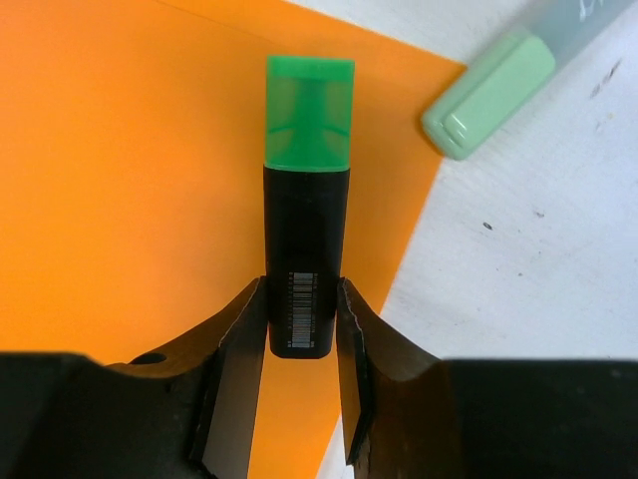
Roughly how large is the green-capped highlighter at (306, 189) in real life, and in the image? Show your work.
True size: about 10.3 cm
Endpoints: (302, 358), (310, 57)
Apparent size = sqrt((310 - 302)^2 + (358 - 57)^2) = 301 px
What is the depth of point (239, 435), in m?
0.092
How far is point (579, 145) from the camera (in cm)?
15.3
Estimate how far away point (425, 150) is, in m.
0.153
